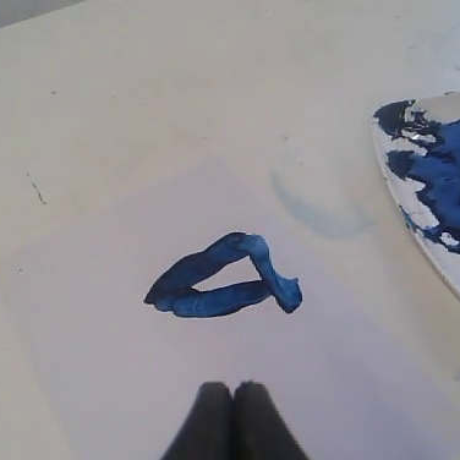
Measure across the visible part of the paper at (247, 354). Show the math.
Real span ~ 20.6 cm
Edge pixels: (69, 437), (357, 304)
Span in pixels = sqrt((357 - 69)**2 + (437 - 304)**2) = 317 px
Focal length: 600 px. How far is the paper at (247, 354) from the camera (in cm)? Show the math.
Depth = focal length * real span / span in pixels = 600 * 20.6 / 317 = 39.0 cm
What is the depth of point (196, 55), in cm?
60.1
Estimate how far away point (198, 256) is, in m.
0.45
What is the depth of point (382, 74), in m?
0.57
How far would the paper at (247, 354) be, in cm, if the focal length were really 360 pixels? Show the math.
Depth = focal length * real span / span in pixels = 360 * 20.6 / 317 = 23.4 cm
